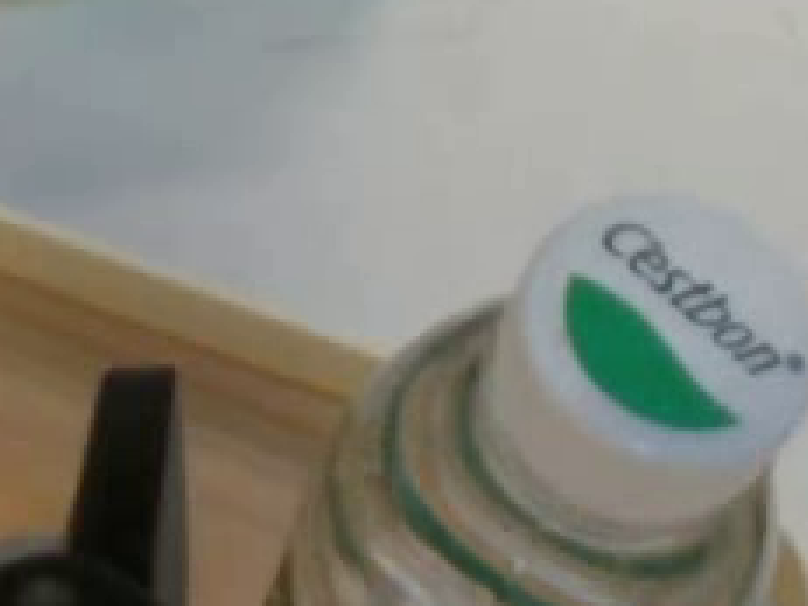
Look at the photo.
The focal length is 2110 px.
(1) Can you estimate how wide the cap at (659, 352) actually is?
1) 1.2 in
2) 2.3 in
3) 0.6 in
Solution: 1)
